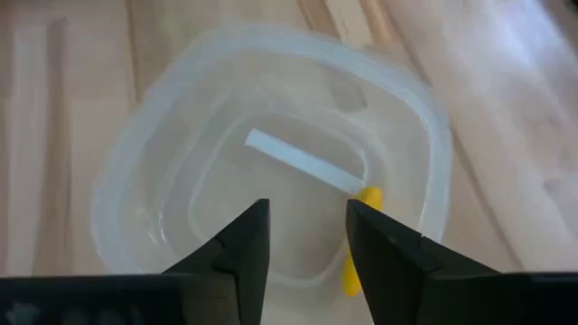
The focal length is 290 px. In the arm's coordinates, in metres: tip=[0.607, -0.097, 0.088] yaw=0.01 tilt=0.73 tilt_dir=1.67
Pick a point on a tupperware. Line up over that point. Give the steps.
Tupperware: at (270, 171)
Going straight down, the gripper lands at: (315, 236)
Error right in the image ≈ -0.030 m
Error up in the image ≈ 0.041 m
Image right, in the arm's axes = (cos(yaw), sin(yaw)) = (cos(0.01), sin(0.01)) = (1.000, 0.010)
Image up, in the arm's axes = (-sin(yaw), cos(yaw)) = (-0.010, 1.000)
Move = error right * image right + error up * image up = -0.030 * (1.000, 0.010) + 0.041 * (-0.010, 1.000) = (-0.030, 0.041) m
New position = tip + move = (0.607, -0.097) + (-0.030, 0.041) = (0.577, -0.056) m
Distance to move = sqrt((-0.030)^2 + 0.041^2) = 0.051 m
Lined up before moving (within 0.02 m)? 0.051 >= 0.02, so no
